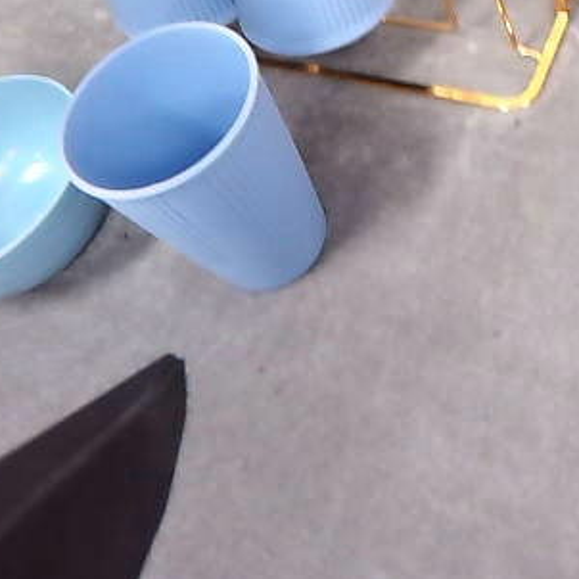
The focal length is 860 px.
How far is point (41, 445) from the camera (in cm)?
9.4
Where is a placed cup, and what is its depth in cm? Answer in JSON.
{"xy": [177, 137], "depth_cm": 38.2}
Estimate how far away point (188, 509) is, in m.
0.352
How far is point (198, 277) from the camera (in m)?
0.415
